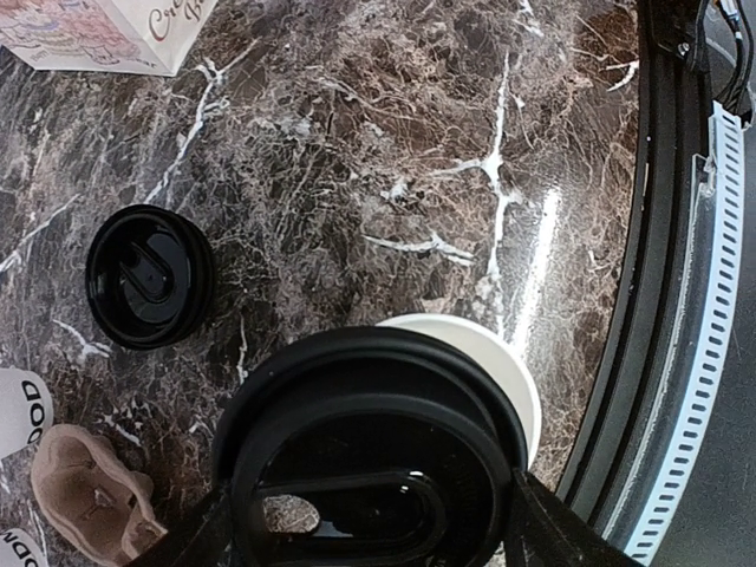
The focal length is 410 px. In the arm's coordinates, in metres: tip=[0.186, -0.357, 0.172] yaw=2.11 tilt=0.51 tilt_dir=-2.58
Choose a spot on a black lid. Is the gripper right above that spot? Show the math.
Black lid: pixel (150, 268)
Spot straight below the gripper: (378, 500)
Error right in the picture ≈ -0.144 m
Error up in the picture ≈ 0.080 m
Picture right, in the arm's axes = (cos(yaw), sin(yaw)) = (cos(2.11), sin(2.11)) = (-0.513, 0.858)
Picture up, in the arm's axes = (-sin(yaw), cos(yaw)) = (-0.858, -0.513)
Move = error right * picture right + error up * picture up = -0.144 * (-0.513, 0.858) + 0.080 * (-0.858, -0.513) = (0.005, -0.165) m
Goal = tip + move = (0.186, -0.357) + (0.005, -0.165) = (0.191, -0.522) m
Length of the move = sqrt(0.005^2 + (-0.165)^2) = 0.165 m
Lined up (within 0.02 m)? 0.165 >= 0.02, so no
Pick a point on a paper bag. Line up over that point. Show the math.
Paper bag: pixel (119, 36)
Spot straight below the gripper: (378, 500)
Error right in the picture ≈ -0.183 m
Error up in the picture ≈ 0.251 m
Picture right, in the arm's axes = (cos(yaw), sin(yaw)) = (cos(2.11), sin(2.11)) = (-0.513, 0.858)
Picture up, in the arm's axes = (-sin(yaw), cos(yaw)) = (-0.858, -0.513)
Move = error right * picture right + error up * picture up = -0.183 * (-0.513, 0.858) + 0.251 * (-0.858, -0.513) = (-0.121, -0.286) m
Goal = tip + move = (0.186, -0.357) + (-0.121, -0.286) = (0.065, -0.643) m
Length of the move = sqrt((-0.121)^2 + (-0.286)^2) = 0.311 m
Lined up before moving (within 0.02 m)? 0.311 >= 0.02, so no
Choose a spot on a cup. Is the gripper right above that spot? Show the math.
Cup: pixel (25, 395)
Spot straight below the gripper: (378, 500)
Error right in the picture ≈ -0.276 m
Error up in the picture ≈ -0.014 m (measured in the arm's xy plane; from this camera angle, the point appears above the landing spot)
Picture right, in the arm's axes = (cos(yaw), sin(yaw)) = (cos(2.11), sin(2.11)) = (-0.513, 0.858)
Picture up, in the arm's axes = (-sin(yaw), cos(yaw)) = (-0.858, -0.513)
Move = error right * picture right + error up * picture up = -0.276 * (-0.513, 0.858) + (-0.014) * (-0.858, -0.513) = (0.154, -0.230) m
Goal = tip + move = (0.186, -0.357) + (0.154, -0.230) = (0.340, -0.587) m
Length of the move = sqrt(0.154^2 + (-0.230)^2) = 0.277 m
Lined up (within 0.02 m)? 0.277 >= 0.02, so no
